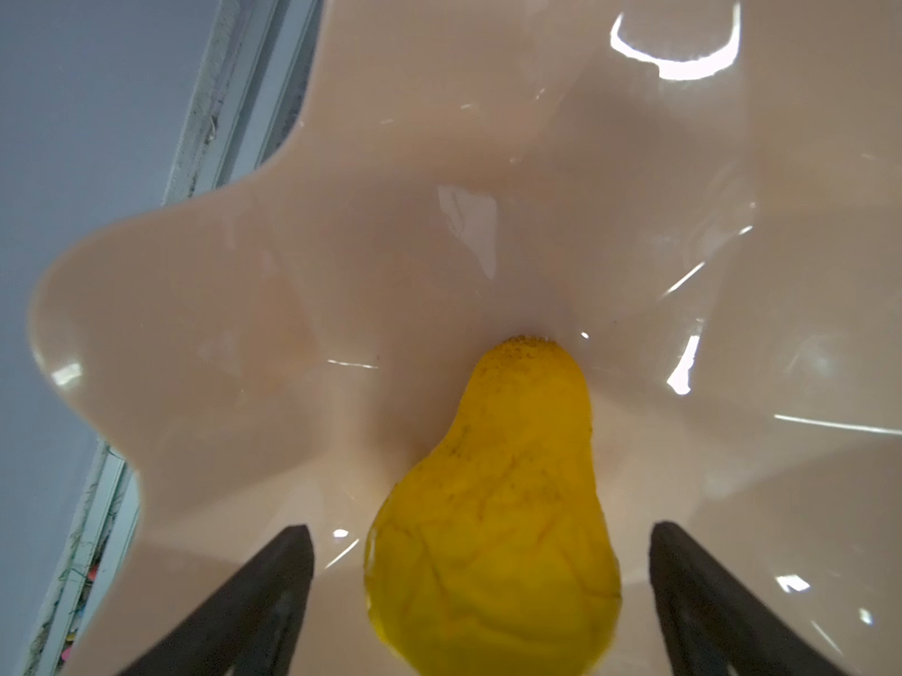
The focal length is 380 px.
left/right shift for the yellow pear near (x=490, y=559) (cm; count right as positive) = 0.4
